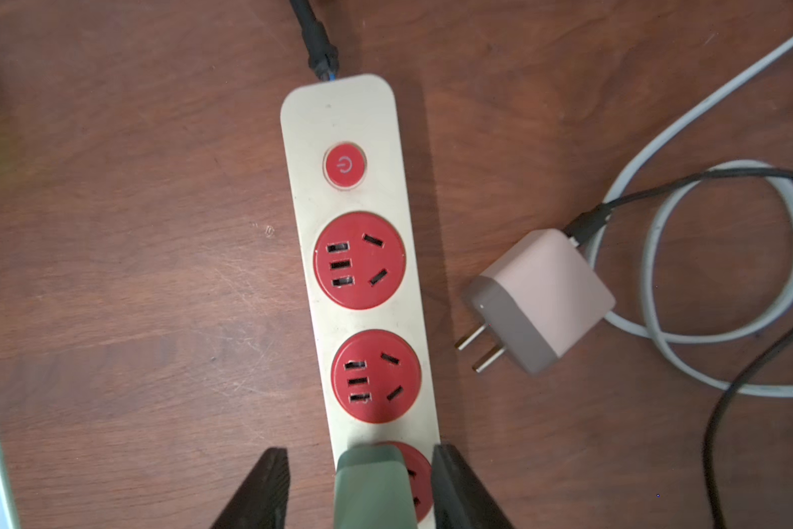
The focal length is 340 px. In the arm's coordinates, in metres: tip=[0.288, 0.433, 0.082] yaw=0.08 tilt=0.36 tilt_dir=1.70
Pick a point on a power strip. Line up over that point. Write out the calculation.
Power strip: pixel (340, 120)
Spot straight below the gripper: (367, 408)
Gap right in the image ≈ -0.010 m
Gap up in the image ≈ 0.100 m
Image right, in the arm's axes = (cos(yaw), sin(yaw)) = (cos(0.08), sin(0.08)) = (0.997, 0.080)
Image up, in the arm's axes = (-sin(yaw), cos(yaw)) = (-0.080, 0.997)
Move = gap right * image right + gap up * image up = -0.010 * (0.997, 0.080) + 0.100 * (-0.080, 0.997) = (-0.018, 0.099) m
Target = tip + move = (0.288, 0.433) + (-0.018, 0.099) = (0.270, 0.532) m
Length of the move = sqrt((-0.018)^2 + 0.099^2) = 0.101 m
Lined up already (within 0.02 m)? 0.101 >= 0.02, so no
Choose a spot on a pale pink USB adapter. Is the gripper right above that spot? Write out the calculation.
Pale pink USB adapter: pixel (537, 298)
Spot straight below the gripper: (367, 408)
Gap right in the image ≈ 0.065 m
Gap up in the image ≈ 0.039 m
Image right, in the arm's axes = (cos(yaw), sin(yaw)) = (cos(0.08), sin(0.08)) = (0.997, 0.080)
Image up, in the arm's axes = (-sin(yaw), cos(yaw)) = (-0.080, 0.997)
Move = gap right * image right + gap up * image up = 0.065 * (0.997, 0.080) + 0.039 * (-0.080, 0.997) = (0.062, 0.044) m
Target = tip + move = (0.288, 0.433) + (0.062, 0.044) = (0.350, 0.477) m
Length of the move = sqrt(0.062^2 + 0.044^2) = 0.076 m
Lined up (within 0.02 m)? 0.076 >= 0.02, so no
